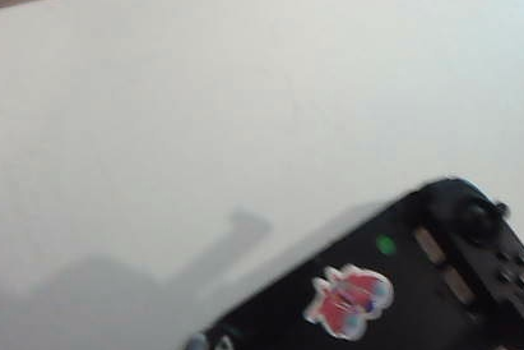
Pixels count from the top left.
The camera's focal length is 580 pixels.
[request] What's the red-and-white sticker located at (353, 295)'s width? No need to be exact. Reply in plain English.
[reply] The estimated width of the red-and-white sticker located at (353, 295) is 36 mm.
[request] The red-and-white sticker located at (353, 295) is how far from the camera? No need to be exact. Reply in plain English.
[reply] Measured from the camera, the red-and-white sticker located at (353, 295) is 300 mm away.
